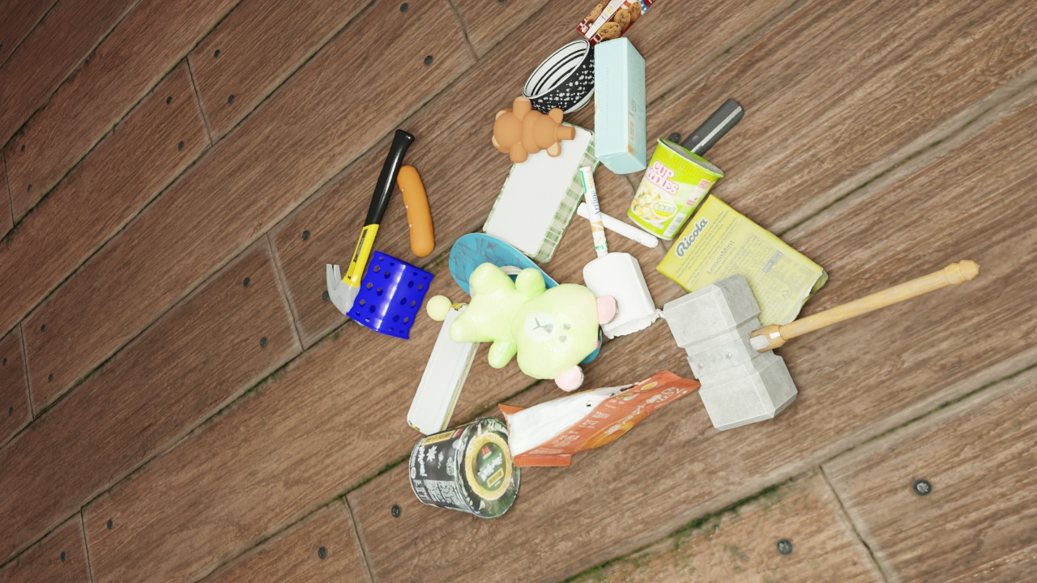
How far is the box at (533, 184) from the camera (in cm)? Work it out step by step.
Edge pixels: (577, 126), (516, 248)
Actual span ≈ 20.4 cm
Span in the image = √((577 - 516)² + (248 - 126)²) = 136 px
Focal length ≈ 740 px
Depth = focal length · actual span / span in the image = 740 · 20.4 / 136 = 111.0 cm
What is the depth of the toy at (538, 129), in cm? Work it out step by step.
Edge pixels: (492, 130), (576, 130)
Actual span ≈ 12.0 cm
Span in the image = 576 - 492 = 84 px
Depth = focal length · actual span / span in the image = 740 · 12.0 / 84 = 105.7 cm
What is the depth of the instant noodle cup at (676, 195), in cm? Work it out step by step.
Edge pixels: (693, 152), (650, 233)
Actual span ≈ 12.1 cm
Span in the image = √((693 - 650)² + (233 - 152)²) = 92 px
Depth = focal length · actual span / span in the image = 740 · 12.1 / 92 = 97.3 cm
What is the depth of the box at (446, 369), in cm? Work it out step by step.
Edge pixels: (466, 306), (417, 431)
Actual span ≈ 20.8 cm
Span in the image = √((466 - 417)² + (431 - 306)²) = 134 px
Depth = focal length · actual span / span in the image = 740 · 20.8 / 134 = 114.9 cm
